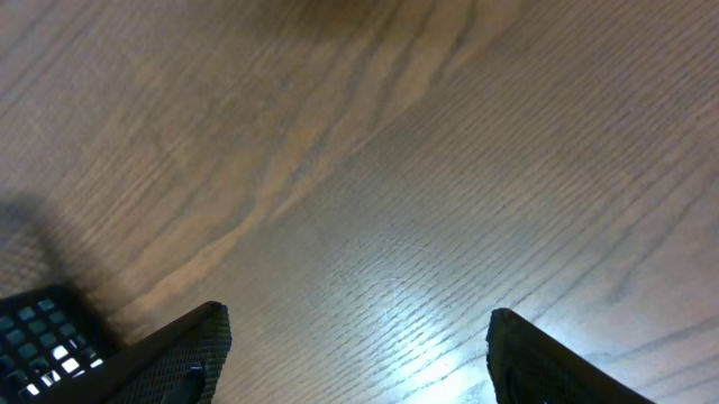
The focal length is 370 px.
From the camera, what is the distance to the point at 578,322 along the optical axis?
0.774 ft

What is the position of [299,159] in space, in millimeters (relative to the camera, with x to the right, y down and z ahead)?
(-38, -27, 247)

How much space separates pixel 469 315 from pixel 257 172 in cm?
17.5

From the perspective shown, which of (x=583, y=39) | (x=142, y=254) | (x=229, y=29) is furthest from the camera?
(x=142, y=254)

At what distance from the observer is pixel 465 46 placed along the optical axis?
218 millimetres

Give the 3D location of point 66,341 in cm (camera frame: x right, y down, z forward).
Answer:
(-21.5, 10.5, 26.8)

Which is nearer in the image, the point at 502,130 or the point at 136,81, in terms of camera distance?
the point at 502,130

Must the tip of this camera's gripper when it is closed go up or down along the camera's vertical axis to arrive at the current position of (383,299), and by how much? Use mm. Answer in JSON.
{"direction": "down", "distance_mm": 34}

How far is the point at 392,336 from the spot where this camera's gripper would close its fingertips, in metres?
0.177

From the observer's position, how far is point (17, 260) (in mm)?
301

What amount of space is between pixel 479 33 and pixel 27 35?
0.317 metres

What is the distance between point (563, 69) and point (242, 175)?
0.215m

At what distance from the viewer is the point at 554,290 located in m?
0.235

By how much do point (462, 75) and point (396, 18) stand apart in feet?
0.176

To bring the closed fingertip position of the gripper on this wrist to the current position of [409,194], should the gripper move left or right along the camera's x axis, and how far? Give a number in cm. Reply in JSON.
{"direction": "right", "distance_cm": 3.5}

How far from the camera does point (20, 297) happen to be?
0.865 feet

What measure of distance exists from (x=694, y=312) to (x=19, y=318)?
446mm

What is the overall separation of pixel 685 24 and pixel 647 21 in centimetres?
1.9

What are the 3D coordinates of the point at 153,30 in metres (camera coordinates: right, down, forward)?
(-0.139, -0.117, 0.248)

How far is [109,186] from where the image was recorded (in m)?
0.275

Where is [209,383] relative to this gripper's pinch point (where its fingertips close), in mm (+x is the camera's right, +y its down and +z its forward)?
(-34, 8, -10)

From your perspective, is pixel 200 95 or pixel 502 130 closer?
pixel 502 130

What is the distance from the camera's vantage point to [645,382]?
0.773 feet

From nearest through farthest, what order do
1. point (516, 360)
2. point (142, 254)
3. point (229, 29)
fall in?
point (516, 360)
point (229, 29)
point (142, 254)

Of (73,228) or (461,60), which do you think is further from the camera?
(73,228)

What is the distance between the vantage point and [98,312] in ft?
0.975

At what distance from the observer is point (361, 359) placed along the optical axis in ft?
0.873
